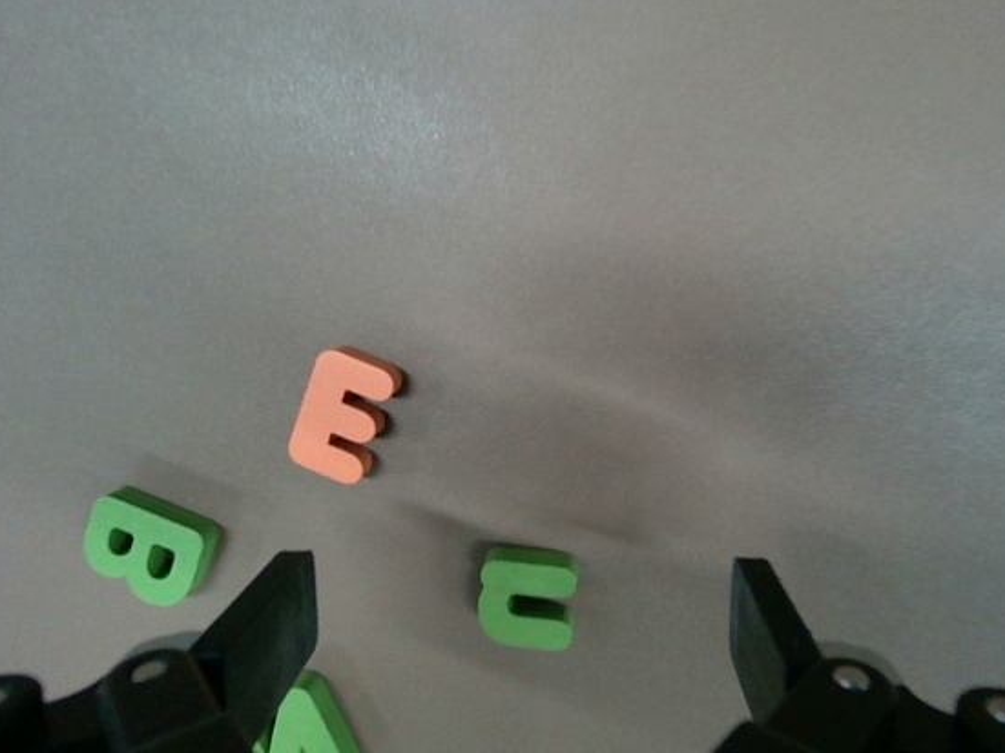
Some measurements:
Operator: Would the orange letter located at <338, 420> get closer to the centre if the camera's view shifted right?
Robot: no
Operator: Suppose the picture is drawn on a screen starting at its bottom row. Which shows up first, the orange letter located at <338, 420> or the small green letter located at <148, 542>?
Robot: the small green letter
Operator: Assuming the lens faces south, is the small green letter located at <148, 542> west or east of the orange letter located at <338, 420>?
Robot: east
